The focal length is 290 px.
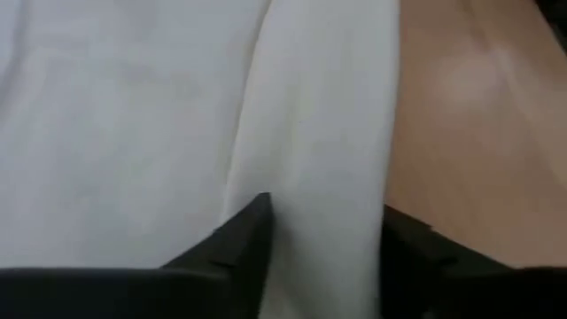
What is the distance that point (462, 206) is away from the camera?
12.7 cm

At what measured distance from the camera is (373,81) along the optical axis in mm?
122

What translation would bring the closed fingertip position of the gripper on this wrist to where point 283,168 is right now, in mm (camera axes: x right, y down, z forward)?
(-11, -17, 2)

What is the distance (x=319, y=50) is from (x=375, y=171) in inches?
2.32

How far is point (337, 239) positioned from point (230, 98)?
0.076 m

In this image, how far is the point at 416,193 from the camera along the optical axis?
127 mm

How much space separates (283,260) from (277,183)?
2.8 cm

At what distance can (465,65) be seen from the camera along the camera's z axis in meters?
0.157

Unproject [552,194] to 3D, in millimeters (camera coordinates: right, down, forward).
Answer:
(127, 15, 135)

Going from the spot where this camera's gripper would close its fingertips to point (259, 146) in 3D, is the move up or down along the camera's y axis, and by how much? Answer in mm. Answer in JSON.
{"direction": "up", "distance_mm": 26}

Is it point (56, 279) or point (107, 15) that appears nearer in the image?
point (56, 279)

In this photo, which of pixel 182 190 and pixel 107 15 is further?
pixel 107 15

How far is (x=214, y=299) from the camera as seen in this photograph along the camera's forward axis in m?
0.049

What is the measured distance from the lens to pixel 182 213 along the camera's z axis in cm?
11.2

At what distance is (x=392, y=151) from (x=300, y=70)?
56 mm

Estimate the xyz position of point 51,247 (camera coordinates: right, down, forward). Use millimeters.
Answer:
(-84, 31, 102)

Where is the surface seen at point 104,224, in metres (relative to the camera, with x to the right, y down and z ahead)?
(-0.068, 0.023, 0.107)

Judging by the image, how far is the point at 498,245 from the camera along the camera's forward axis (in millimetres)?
123

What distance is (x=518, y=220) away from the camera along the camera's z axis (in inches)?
5.06

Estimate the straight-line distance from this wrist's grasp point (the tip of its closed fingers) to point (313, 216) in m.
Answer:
0.008

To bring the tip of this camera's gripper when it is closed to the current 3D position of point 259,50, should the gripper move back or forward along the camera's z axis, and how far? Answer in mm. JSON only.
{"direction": "forward", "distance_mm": 26}

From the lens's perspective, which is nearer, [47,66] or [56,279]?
[56,279]

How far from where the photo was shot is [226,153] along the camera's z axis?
12.0 centimetres

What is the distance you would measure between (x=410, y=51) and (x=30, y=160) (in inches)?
7.20

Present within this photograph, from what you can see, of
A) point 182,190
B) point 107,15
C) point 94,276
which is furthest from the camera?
point 107,15

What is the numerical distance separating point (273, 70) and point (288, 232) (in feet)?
0.233

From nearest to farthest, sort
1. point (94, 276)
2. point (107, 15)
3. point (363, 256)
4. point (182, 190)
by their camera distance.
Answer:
1. point (94, 276)
2. point (363, 256)
3. point (182, 190)
4. point (107, 15)
